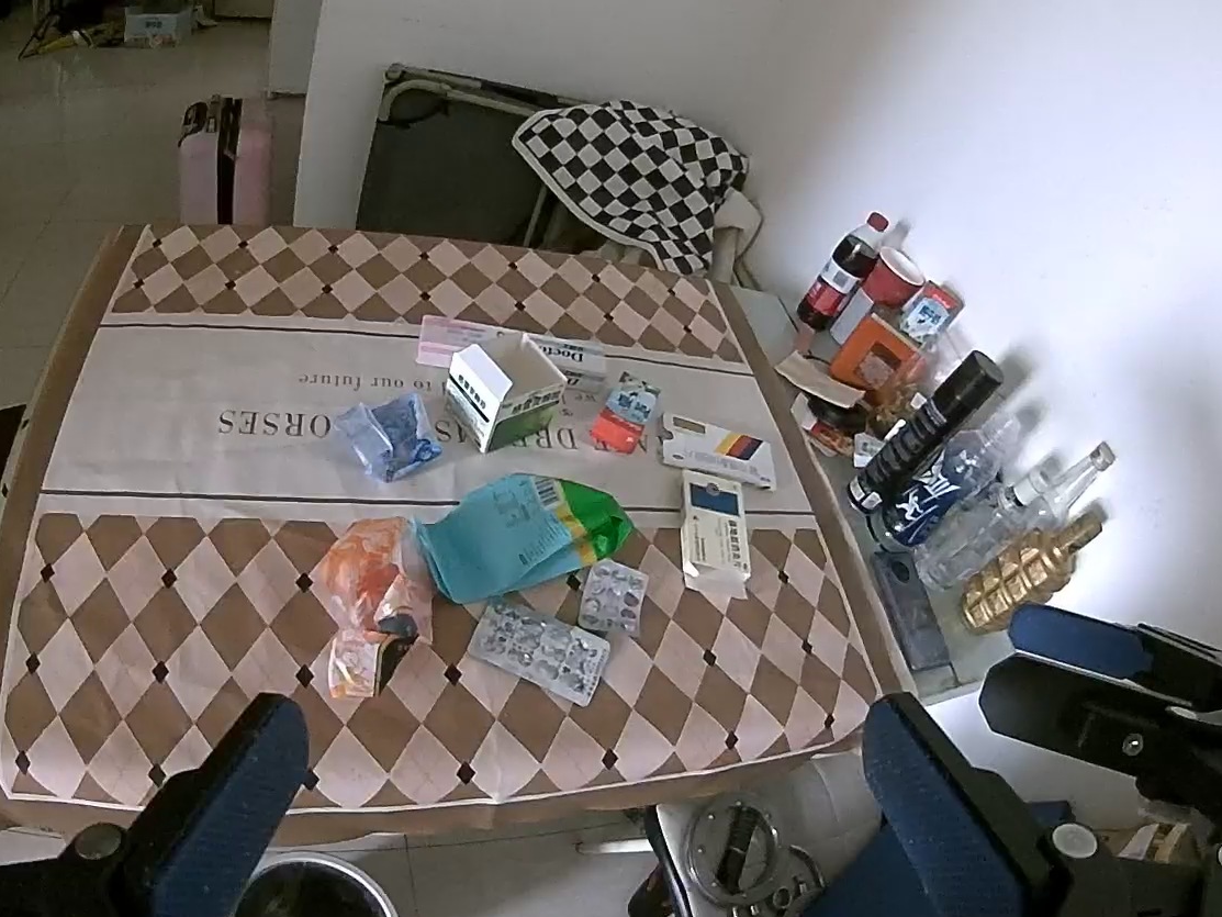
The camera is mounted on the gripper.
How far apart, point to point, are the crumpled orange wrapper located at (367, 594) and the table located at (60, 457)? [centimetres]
34.7 centimetres.
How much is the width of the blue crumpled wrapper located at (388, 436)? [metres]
0.082 metres.
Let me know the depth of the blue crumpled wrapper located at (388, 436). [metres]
0.601 metres.
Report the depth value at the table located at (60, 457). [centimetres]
49.1 centimetres.
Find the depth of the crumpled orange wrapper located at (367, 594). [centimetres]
47.6 centimetres.
